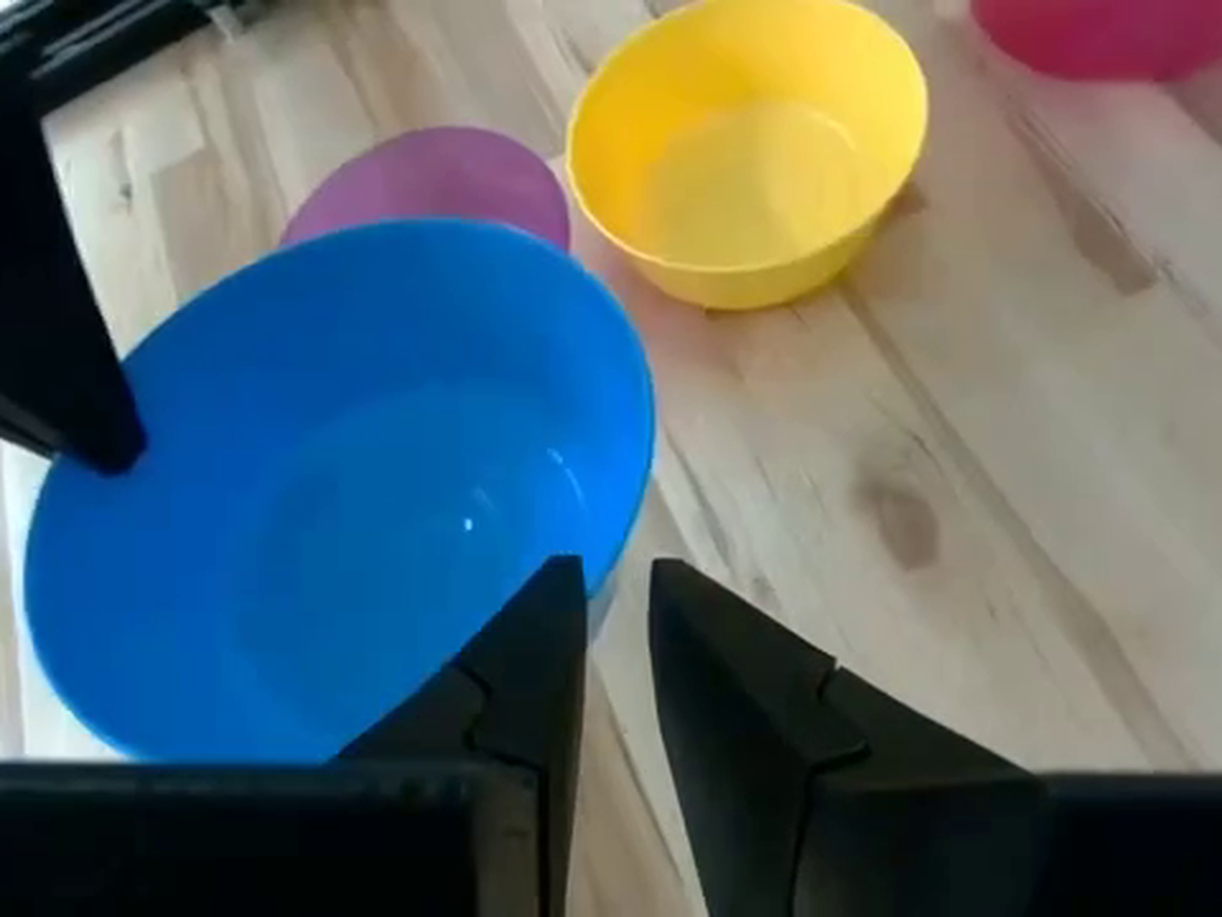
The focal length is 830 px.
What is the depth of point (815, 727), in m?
0.063
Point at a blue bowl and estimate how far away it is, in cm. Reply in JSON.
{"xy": [393, 393], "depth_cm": 19.3}
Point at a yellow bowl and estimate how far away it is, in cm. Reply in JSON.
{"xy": [749, 118], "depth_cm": 33.2}
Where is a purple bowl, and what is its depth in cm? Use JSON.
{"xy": [467, 174], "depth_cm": 32.7}
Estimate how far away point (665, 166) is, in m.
0.336
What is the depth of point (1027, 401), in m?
0.267
